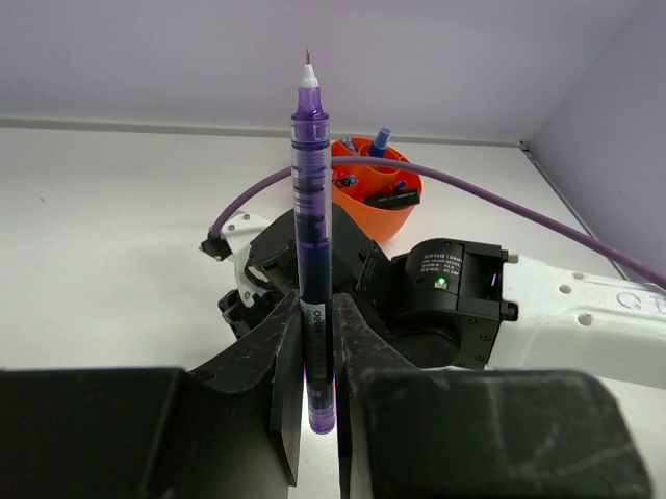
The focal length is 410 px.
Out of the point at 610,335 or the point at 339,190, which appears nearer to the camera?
the point at 610,335

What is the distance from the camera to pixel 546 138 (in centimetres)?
93.3

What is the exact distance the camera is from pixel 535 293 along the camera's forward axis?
24.7 centimetres

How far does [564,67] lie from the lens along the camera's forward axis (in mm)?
810

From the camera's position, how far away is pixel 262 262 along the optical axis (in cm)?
26.3

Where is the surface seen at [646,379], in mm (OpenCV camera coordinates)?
(190, 76, 247)

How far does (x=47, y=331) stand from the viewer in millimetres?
406

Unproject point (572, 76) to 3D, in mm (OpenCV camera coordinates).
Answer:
(494, -373, 839)

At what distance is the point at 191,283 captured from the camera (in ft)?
1.590

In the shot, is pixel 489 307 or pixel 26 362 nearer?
pixel 489 307

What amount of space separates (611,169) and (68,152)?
952 millimetres

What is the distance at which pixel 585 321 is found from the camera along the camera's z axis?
0.779 feet

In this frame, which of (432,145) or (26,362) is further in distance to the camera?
(432,145)

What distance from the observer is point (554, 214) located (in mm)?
801

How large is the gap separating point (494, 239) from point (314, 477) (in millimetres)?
488

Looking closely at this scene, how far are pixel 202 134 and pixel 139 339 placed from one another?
0.359m

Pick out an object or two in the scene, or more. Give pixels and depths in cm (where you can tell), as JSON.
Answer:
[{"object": "purple cable", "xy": [497, 199]}, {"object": "purple pen", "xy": [313, 261], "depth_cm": 11.2}]

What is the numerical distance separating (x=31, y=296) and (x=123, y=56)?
0.342 meters
